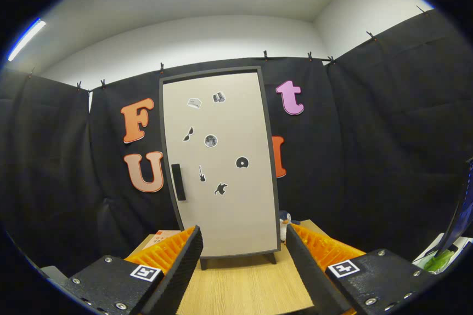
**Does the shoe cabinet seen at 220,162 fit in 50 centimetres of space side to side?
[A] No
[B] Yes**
[B] Yes

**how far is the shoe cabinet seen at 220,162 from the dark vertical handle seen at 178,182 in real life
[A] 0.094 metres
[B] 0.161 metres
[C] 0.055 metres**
[B] 0.161 metres

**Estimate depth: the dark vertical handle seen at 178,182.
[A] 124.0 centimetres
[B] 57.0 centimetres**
[B] 57.0 centimetres

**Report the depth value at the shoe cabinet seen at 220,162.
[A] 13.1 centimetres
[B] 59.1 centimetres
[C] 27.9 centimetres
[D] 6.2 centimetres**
[B] 59.1 centimetres

